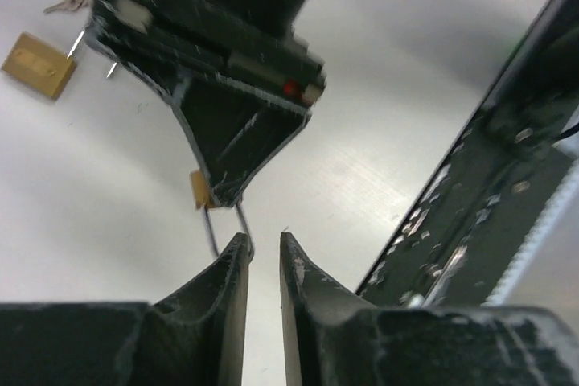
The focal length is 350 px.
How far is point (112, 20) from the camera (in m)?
0.116
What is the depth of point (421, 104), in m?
0.376
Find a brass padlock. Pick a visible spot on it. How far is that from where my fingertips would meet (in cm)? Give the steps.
Where the fingertips would meet: at (263, 237), depth: about 14.9 cm
Brass padlock: at (36, 64), depth: about 37.4 cm
Forward = object depth - fingertip depth = 37.4 - 14.9 = 22.5 cm
Right of the fingertips: about -25.0 cm
Down from the fingertips: about -15.9 cm
Total distance = sqrt(forward^2 + right^2 + down^2) = sqrt(22.5^2 + (-25.0)^2 + (-15.9)^2) = 37.2 cm
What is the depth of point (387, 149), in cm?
37.5
